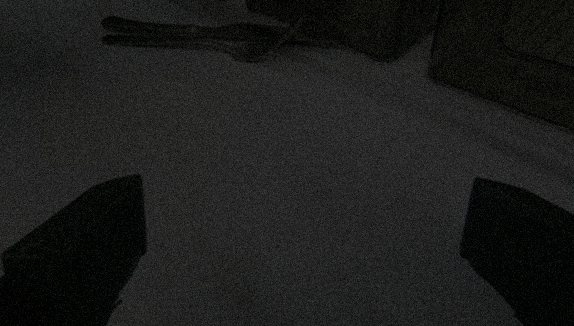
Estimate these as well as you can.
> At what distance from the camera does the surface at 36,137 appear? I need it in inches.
8.6 inches
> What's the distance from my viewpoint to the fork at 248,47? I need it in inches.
10.0 inches
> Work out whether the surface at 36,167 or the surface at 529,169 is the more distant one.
the surface at 36,167
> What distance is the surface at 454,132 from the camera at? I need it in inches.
7.0 inches
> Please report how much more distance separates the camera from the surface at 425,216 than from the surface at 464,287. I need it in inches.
0.8 inches
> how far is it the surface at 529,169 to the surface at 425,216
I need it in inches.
2.1 inches
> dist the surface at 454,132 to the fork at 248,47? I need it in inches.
6.0 inches
